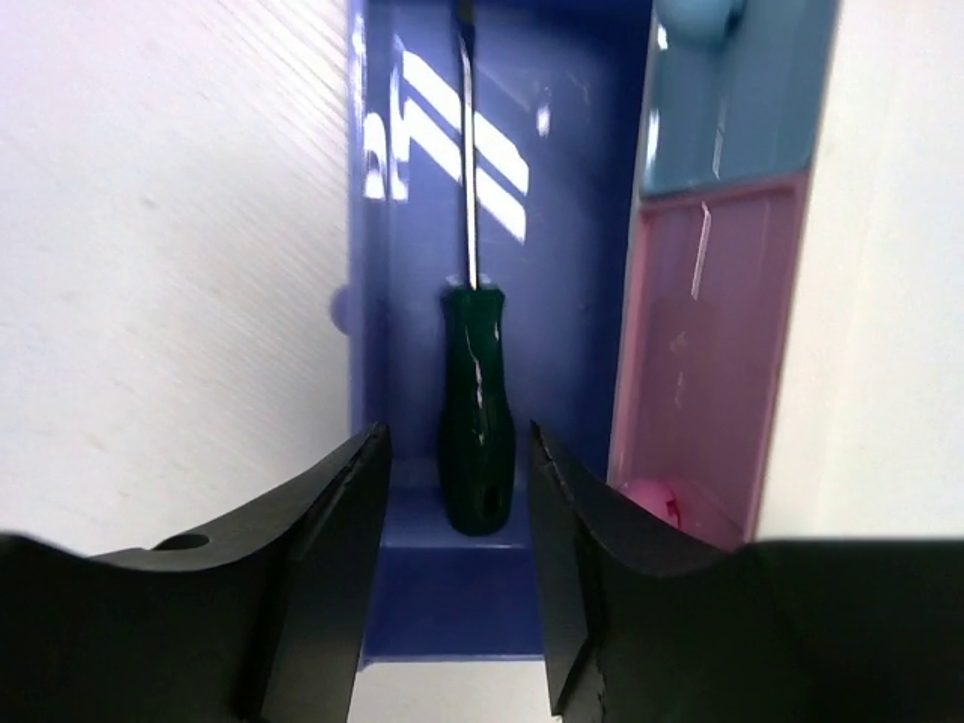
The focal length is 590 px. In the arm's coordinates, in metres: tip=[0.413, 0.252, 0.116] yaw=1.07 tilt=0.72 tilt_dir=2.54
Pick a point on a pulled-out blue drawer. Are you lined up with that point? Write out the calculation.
Pulled-out blue drawer: pixel (573, 181)
Going straight down, the gripper lands at: (448, 375)
Error right in the picture ≈ 0.050 m
Error up in the picture ≈ 0.076 m
Picture right, in the arm's axes = (cos(yaw), sin(yaw)) = (cos(1.07), sin(1.07)) = (0.480, 0.877)
Picture up, in the arm's axes = (-sin(yaw), cos(yaw)) = (-0.877, 0.480)
Move = error right * picture right + error up * picture up = 0.050 * (0.480, 0.877) + 0.076 * (-0.877, 0.480) = (-0.043, 0.080) m
New position = tip + move = (0.413, 0.252) + (-0.043, 0.080) = (0.370, 0.332) m
Distance to move = sqrt((-0.043)^2 + 0.080^2) = 0.091 m
Lined up (within 0.02 m)? 0.091 >= 0.02, so no
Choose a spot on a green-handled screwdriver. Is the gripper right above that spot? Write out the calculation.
Green-handled screwdriver: pixel (478, 408)
Going straight down, the gripper lands at: (448, 375)
Error right in the picture ≈ 0.011 m
Error up in the picture ≈ -0.012 m
Picture right, in the arm's axes = (cos(yaw), sin(yaw)) = (cos(1.07), sin(1.07)) = (0.480, 0.877)
Picture up, in the arm's axes = (-sin(yaw), cos(yaw)) = (-0.877, 0.480)
Move = error right * picture right + error up * picture up = 0.011 * (0.480, 0.877) + (-0.012) * (-0.877, 0.480) = (0.016, 0.004) m
New position = tip + move = (0.413, 0.252) + (0.016, 0.004) = (0.429, 0.256) m
Distance to move = sqrt(0.016^2 + 0.004^2) = 0.016 m
Lined up (within 0.02 m)? 0.016 < 0.02, so yes
